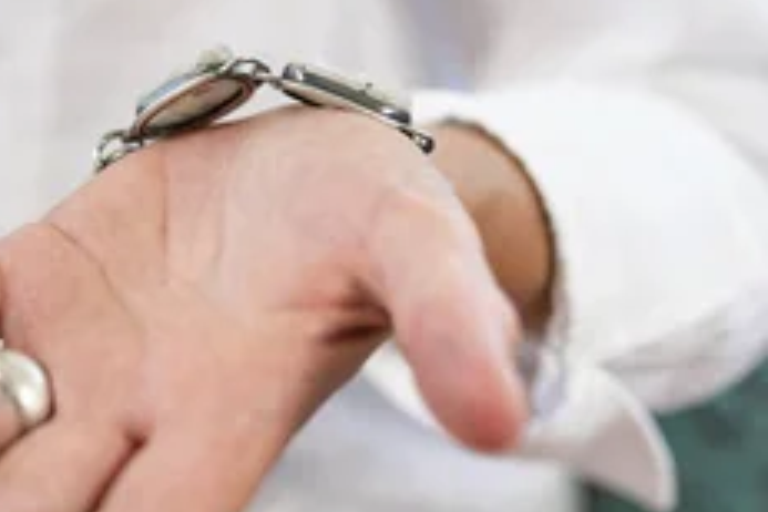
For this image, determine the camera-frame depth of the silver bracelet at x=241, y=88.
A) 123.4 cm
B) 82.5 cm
B
